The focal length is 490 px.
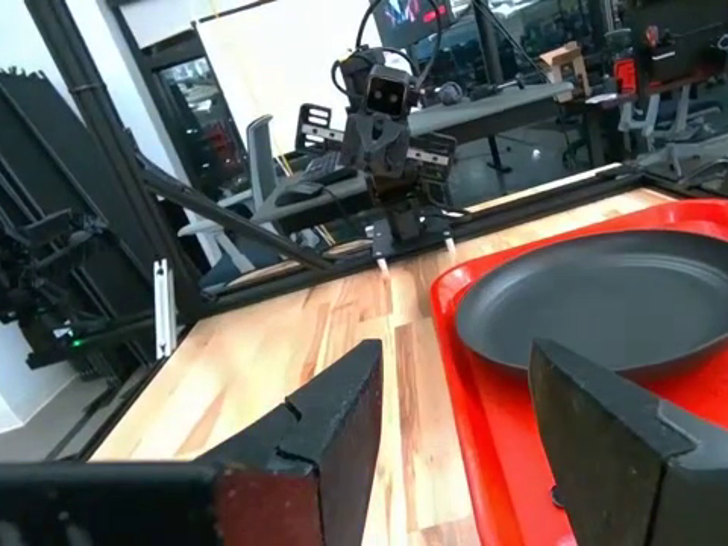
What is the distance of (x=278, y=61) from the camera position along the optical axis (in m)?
3.093

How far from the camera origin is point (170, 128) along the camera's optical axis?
3.582 m

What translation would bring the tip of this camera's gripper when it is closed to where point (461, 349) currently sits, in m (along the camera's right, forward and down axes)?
(0.069, 0.336, 0.052)

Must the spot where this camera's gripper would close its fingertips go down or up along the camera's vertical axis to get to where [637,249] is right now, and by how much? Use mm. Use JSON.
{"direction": "up", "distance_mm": 42}

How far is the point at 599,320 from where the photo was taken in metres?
0.415

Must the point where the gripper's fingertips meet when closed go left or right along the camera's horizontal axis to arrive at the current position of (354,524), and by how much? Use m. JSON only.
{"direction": "left", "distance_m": 0.023}

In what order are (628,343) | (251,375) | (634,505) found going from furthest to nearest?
(251,375) → (628,343) → (634,505)

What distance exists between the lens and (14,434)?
2.740 metres

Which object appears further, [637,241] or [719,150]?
[719,150]

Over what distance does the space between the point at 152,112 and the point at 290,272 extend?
10.327 feet

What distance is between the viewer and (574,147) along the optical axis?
2904 millimetres

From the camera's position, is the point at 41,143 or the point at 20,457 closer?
the point at 20,457

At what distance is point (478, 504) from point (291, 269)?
23.83 inches

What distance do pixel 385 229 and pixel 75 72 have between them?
482 mm

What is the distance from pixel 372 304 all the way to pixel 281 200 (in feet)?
1.911

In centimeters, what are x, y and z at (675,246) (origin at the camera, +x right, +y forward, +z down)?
(29.9, 43.8, -2.6)

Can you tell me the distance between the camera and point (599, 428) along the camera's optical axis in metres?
0.070

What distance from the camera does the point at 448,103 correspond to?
141.4 centimetres

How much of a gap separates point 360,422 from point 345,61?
607 millimetres

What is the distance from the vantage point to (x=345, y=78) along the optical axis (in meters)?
0.618

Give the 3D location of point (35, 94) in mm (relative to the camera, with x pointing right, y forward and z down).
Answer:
(-1828, 2903, -999)

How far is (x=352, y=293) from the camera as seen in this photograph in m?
0.695

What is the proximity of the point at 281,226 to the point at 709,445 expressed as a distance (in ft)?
3.621

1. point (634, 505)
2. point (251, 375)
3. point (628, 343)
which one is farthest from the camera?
point (251, 375)

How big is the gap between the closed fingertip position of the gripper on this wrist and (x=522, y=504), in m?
0.222

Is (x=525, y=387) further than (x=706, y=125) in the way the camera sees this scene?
No

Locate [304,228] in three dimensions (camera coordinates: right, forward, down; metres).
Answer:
(-0.133, 1.133, -0.103)
